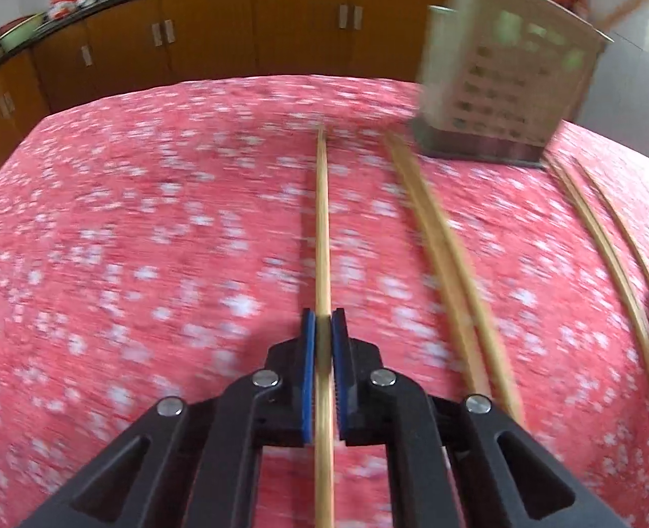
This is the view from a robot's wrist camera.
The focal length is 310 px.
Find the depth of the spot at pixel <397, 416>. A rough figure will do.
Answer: 7 cm
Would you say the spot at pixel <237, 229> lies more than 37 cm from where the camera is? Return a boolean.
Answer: False
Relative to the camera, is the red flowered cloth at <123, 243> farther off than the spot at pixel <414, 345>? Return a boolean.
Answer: True
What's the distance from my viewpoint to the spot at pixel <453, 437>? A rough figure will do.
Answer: 7 cm
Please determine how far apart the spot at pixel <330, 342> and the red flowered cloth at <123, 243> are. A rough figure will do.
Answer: 13 cm
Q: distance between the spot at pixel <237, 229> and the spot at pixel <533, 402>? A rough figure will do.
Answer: 18 cm
